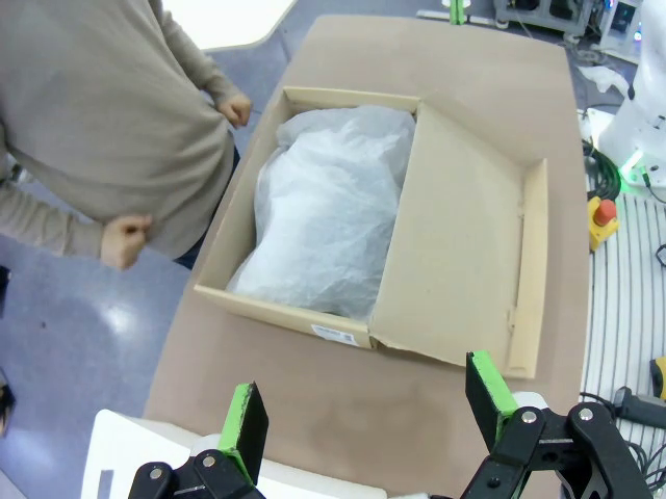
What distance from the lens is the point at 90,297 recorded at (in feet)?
5.73

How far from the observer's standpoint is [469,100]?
62.6 cm

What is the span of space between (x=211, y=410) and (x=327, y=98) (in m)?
0.49

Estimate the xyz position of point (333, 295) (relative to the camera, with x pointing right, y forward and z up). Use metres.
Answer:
(0.000, 0.429, -0.046)

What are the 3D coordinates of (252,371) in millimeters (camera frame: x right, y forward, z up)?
(-112, 500, -161)

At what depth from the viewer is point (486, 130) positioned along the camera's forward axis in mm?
510

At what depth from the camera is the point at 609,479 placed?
6.0cm

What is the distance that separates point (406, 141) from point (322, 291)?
0.739 feet

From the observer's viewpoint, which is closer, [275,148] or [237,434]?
[237,434]

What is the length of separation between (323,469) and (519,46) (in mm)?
881

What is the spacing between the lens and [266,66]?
6.631ft

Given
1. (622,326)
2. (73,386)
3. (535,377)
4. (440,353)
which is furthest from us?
(73,386)

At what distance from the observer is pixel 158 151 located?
22.57 inches

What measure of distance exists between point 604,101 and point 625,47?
0.68 meters

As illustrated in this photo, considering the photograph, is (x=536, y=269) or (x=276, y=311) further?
(x=536, y=269)

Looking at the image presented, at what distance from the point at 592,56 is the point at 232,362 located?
2520mm

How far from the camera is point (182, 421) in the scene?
484mm

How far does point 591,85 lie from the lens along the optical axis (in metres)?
1.58

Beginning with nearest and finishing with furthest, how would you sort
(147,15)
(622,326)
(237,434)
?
1. (237,434)
2. (147,15)
3. (622,326)

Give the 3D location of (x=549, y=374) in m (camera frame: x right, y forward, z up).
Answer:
(0.290, 0.433, -0.160)

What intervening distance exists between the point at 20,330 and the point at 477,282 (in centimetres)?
256.8

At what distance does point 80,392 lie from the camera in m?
1.56

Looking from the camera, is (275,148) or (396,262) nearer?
(396,262)
